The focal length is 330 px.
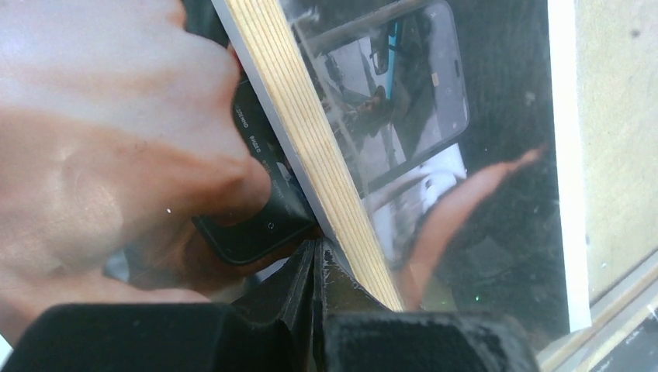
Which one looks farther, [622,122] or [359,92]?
[622,122]

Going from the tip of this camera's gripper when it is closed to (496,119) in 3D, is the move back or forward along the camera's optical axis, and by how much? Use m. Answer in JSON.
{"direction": "forward", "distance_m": 0.025}

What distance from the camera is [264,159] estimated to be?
135 mm

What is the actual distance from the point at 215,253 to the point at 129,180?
0.138 feet

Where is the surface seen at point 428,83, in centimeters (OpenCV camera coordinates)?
(4.4, -4.9, 15.3)

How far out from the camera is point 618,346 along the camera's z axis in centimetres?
29.6

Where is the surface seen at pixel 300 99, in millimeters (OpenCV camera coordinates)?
(-13, -34, 127)

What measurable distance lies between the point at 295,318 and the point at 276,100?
9.8 centimetres

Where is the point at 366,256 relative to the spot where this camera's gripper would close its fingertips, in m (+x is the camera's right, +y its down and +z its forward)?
(0.023, 0.006, 0.007)

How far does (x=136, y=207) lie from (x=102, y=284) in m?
0.032

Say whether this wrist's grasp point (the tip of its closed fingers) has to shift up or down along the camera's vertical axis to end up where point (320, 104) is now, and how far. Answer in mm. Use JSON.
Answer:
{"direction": "up", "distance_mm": 60}

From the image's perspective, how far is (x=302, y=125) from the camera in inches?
5.09

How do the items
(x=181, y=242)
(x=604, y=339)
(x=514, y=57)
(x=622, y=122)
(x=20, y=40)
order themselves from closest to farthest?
(x=20, y=40)
(x=181, y=242)
(x=514, y=57)
(x=622, y=122)
(x=604, y=339)

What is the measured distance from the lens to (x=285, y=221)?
0.476ft

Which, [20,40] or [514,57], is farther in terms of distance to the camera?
[514,57]

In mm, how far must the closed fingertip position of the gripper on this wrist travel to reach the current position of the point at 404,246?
50

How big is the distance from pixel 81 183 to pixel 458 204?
16.8 centimetres

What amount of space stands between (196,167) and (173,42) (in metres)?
0.044

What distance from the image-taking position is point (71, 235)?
11.6 centimetres

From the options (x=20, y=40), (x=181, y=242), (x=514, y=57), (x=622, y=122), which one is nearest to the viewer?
(x=20, y=40)

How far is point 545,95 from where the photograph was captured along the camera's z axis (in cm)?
18.3

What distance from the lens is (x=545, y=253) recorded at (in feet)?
0.709

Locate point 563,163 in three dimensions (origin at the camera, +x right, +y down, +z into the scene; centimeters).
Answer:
(14.0, -1.6, 20.1)

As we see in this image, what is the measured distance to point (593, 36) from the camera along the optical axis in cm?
19.2

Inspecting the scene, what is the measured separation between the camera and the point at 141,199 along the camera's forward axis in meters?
0.121

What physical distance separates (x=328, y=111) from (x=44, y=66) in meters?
0.095

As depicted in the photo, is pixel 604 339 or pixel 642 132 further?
pixel 604 339
